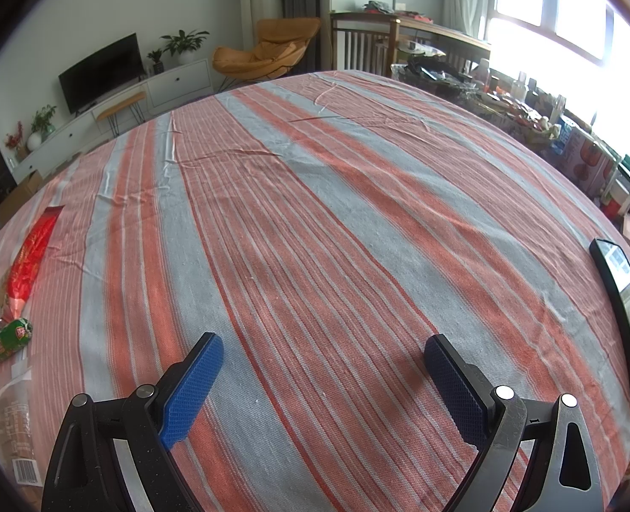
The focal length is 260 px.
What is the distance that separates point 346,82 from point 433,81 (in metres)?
0.301

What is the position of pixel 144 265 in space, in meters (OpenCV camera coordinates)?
(-0.116, 0.006, 0.151)

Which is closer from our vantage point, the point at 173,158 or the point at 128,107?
the point at 173,158

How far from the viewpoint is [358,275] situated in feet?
0.467

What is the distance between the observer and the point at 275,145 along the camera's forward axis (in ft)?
0.781

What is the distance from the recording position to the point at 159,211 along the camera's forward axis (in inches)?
7.32

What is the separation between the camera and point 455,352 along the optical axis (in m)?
0.087

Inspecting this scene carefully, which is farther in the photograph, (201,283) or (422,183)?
(422,183)

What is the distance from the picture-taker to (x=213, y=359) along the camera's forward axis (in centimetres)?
10.3

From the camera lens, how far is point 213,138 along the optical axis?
26.2 cm

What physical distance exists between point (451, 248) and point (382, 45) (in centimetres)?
190.4

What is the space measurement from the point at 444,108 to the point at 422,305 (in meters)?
0.364

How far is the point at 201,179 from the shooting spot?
208 millimetres

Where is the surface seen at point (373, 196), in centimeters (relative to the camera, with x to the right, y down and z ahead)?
(4.2, -4.4, 18.5)

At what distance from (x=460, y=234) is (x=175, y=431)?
0.188 m

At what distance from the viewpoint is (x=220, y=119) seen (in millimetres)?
303

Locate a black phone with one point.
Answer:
(625,315)

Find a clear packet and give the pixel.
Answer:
(14, 425)

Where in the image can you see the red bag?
(30,259)

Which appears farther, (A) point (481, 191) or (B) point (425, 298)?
(A) point (481, 191)
